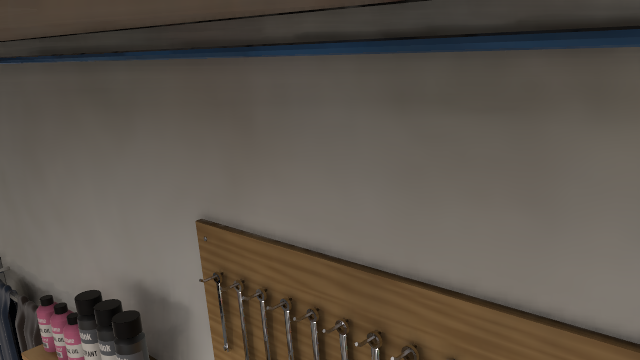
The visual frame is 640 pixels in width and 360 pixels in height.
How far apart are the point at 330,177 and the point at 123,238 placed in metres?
0.731

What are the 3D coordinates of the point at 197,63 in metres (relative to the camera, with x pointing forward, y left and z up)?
(1.059, 0.211, 0.201)

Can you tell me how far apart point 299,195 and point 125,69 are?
52.3cm

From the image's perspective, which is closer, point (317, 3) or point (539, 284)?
point (317, 3)

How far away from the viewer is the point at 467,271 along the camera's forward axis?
0.760 m

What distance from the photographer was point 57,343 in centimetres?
146.6

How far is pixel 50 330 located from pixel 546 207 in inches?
50.76

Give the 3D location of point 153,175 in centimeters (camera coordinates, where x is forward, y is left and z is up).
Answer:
(126.1, 34.2, 0.9)

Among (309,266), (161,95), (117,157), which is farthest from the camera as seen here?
(117,157)

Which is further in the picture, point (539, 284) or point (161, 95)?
point (161, 95)

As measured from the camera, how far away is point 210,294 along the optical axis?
3.874 feet

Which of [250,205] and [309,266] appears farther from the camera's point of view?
[250,205]

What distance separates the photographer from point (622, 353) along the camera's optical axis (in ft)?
2.058

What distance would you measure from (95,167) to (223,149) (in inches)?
20.79

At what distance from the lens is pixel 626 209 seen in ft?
1.989

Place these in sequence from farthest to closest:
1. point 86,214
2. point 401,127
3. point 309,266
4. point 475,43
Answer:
point 86,214, point 309,266, point 401,127, point 475,43

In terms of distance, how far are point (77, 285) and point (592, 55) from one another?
59.81 inches

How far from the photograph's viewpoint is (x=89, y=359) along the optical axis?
1.328 meters

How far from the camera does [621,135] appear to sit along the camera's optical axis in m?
0.593

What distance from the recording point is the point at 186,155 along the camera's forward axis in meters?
1.154

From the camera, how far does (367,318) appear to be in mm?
884

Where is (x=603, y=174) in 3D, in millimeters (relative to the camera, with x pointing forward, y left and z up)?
(614, -283, 5)

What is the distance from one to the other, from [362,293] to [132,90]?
2.176 ft
